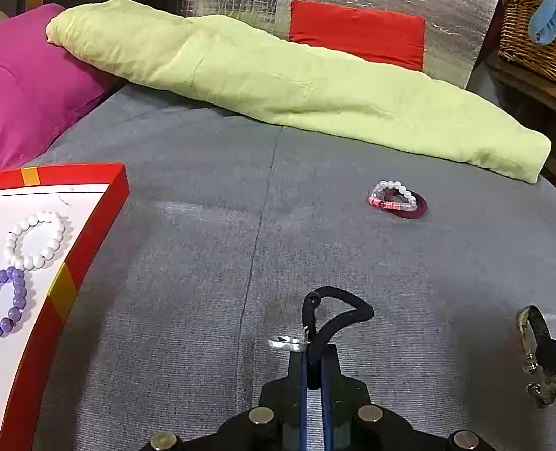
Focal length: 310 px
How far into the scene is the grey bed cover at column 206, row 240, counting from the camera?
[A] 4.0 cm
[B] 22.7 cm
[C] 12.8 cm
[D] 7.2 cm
B
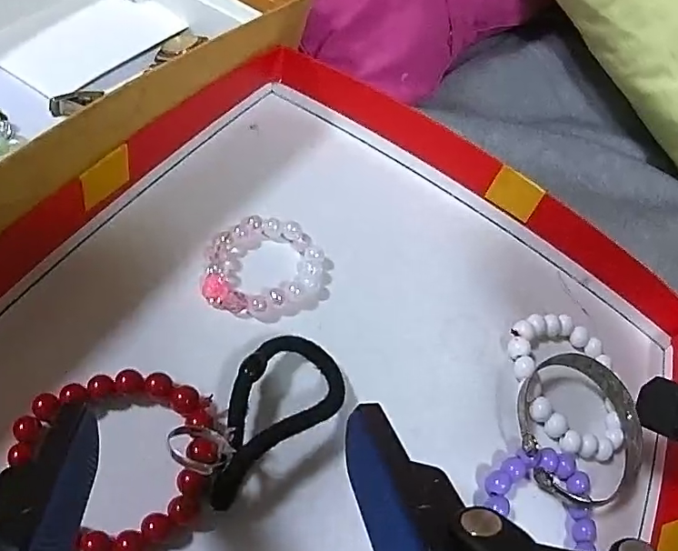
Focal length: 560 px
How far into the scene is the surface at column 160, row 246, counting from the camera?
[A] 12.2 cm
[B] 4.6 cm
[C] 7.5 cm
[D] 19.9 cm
D
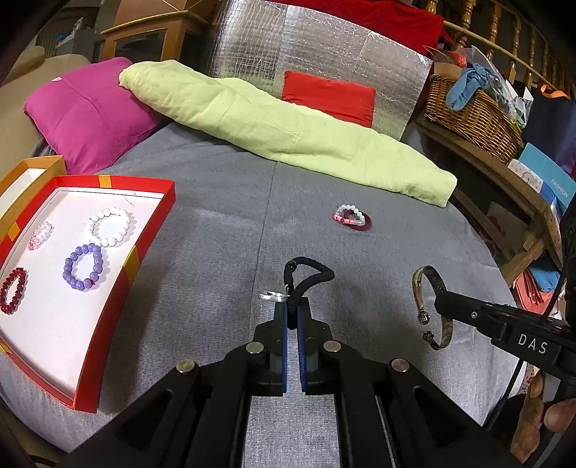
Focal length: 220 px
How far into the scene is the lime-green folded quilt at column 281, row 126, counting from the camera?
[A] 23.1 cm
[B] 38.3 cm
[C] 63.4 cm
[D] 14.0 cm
B
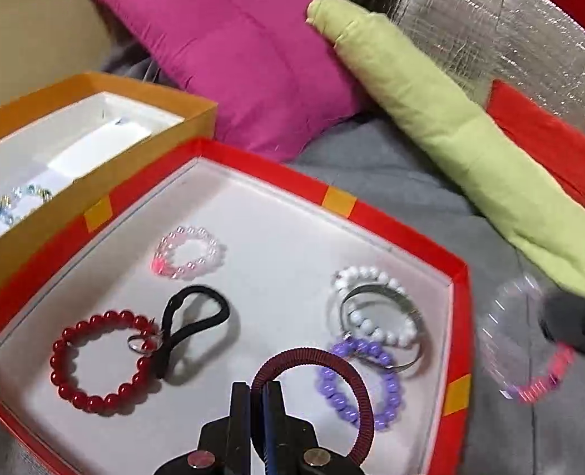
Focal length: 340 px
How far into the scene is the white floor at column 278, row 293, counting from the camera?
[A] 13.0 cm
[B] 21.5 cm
B
